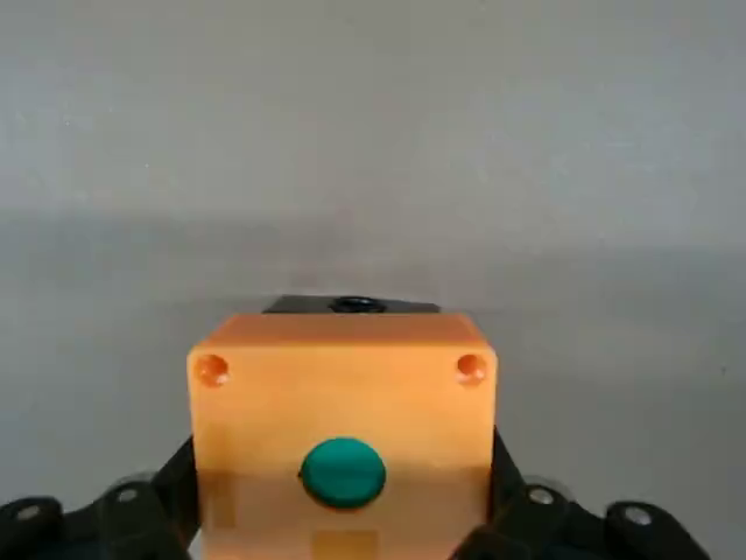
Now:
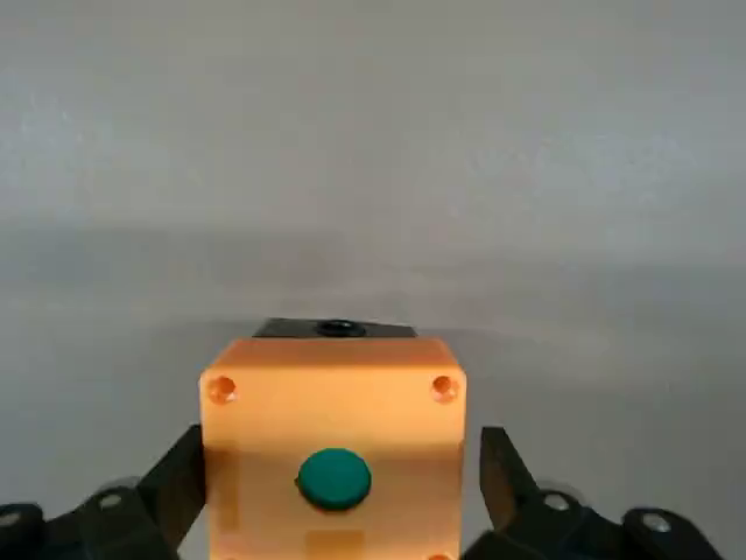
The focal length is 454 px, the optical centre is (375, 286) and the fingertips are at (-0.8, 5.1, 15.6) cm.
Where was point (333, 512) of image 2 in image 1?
[342, 510]
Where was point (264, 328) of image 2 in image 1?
[272, 305]
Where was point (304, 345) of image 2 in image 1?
[311, 320]
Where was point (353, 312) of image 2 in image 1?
[371, 288]
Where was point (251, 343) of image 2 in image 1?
[249, 318]
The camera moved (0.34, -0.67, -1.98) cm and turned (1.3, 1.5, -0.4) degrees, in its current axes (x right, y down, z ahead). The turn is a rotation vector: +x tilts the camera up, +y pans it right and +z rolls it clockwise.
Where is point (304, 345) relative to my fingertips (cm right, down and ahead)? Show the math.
Same point in image 1: (311, 320)
Lens distortion: small
Corrected for the turn = (311, 320) rotated by (-1.3, -1.5, 0.4) degrees = (298, 330)
Disparity in y = 330 - 345 = -15 px
Pixels from centre = 330 - 286 = 44 px
Depth = (focal length × move down - pixels from centre × move ahead) / disparity = (454 × (-0.67) - 44 × (-1.98)) / (-15) = (-304.18 - (-87.12)) / (-15) = -217.06 / (-15) = 14.5 cm
Right of the camera = (x - centre x) × depth / focal length = (304 - 375) × 14.5 / 454 = -2.3 cm
Down from the camera = (y - centre y) × depth / focal length = (345 - 286) × 14.5 / 454 = 1.9 cm
From the fingertips = (right, down, depth) - fingertips = (-2.3, 1.9, 14.5) - (-0.8, 5.1, 15.6) = (-1.5, -3.2, -1.1) cm
Between the fingers? no
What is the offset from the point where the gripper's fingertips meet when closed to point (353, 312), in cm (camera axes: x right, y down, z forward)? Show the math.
Same point in image 1: (371, 288)
Lens distortion: small
Corrected for the turn = (371, 288) rotated by (-1.3, -1.5, 0.4) degrees = (359, 298)
Disparity in y = 298 - 312 = -14 px
Pixels from centre = 298 - 286 = 12 px
Depth = (focal length × move down - pixels from centre × move ahead) / disparity = (454 × (-0.67) - 12 × (-1.98)) / (-14) = (-304.18 - (-23.76)) / (-14) = -280.42 / (-14) = 20.0 cm
Right of the camera = (x - centre x) × depth / focal length = (353 - 375) × 20.0 / 454 = -1.0 cm
Down from the camera = (y - centre y) × depth / focal length = (312 - 286) × 20.0 / 454 = 1.1 cm
From the fingertips = (right, down, depth) - fingertips = (-1.0, 1.1, 20.0) - (-0.8, 5.1, 15.6) = (-0.2, -4.0, 4.4) cm
Between the fingers? no
